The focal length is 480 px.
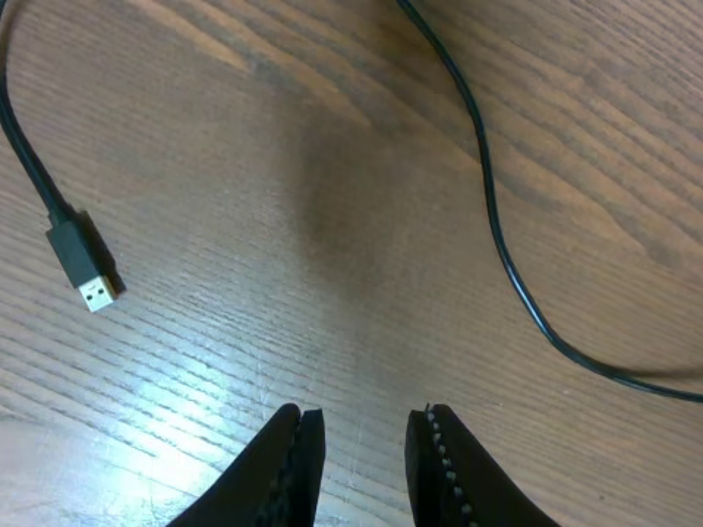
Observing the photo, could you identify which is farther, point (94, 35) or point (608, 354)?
point (608, 354)

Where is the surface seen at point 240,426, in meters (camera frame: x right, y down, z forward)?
(-0.052, 0.077, 0.225)

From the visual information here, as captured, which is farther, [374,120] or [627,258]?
[627,258]

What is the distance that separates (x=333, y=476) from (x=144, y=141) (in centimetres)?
18.0

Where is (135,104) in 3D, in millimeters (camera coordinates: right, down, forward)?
(-95, -70, 212)

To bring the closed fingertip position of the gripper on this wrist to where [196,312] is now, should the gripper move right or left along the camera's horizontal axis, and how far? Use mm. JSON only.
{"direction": "left", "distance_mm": 73}

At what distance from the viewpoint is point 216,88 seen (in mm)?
217

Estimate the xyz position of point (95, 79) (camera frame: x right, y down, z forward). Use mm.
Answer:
(-112, -80, 210)

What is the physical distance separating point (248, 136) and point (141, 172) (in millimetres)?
50

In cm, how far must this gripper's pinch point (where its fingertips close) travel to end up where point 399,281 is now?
14.0

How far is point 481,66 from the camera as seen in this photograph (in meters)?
0.23

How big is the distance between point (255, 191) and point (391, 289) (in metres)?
0.08

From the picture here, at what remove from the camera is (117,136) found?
212mm

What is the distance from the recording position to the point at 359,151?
226 mm

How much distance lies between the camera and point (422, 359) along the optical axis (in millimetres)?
235

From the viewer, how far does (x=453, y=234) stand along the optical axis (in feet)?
0.77

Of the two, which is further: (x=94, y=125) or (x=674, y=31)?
(x=674, y=31)

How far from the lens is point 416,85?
0.749 ft

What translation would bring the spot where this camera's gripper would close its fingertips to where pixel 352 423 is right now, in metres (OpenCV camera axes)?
(-0.002, 0.044, 0.136)

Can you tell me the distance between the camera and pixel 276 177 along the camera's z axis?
0.22 meters

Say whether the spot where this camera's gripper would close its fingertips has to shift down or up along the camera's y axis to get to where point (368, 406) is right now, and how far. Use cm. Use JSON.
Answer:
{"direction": "down", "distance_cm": 3.6}

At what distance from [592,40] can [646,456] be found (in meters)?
0.23

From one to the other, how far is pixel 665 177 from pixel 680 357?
0.324 ft

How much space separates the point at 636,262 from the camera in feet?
0.81

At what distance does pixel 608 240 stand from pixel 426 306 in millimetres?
104
